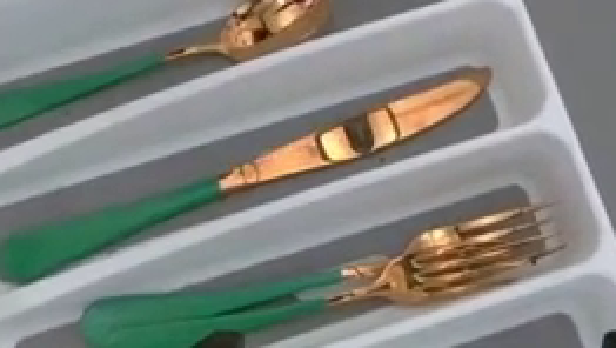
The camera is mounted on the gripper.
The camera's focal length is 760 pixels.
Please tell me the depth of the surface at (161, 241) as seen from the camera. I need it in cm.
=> About 32.4 centimetres from the camera.
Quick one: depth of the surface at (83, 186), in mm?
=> That's 344 millimetres.
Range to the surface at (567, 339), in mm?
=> Estimated at 314 millimetres.
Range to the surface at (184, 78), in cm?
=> It's 35.2 centimetres away.
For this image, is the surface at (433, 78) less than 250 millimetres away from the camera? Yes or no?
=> no
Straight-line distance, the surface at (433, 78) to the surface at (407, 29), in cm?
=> Estimated: 3.4 centimetres.
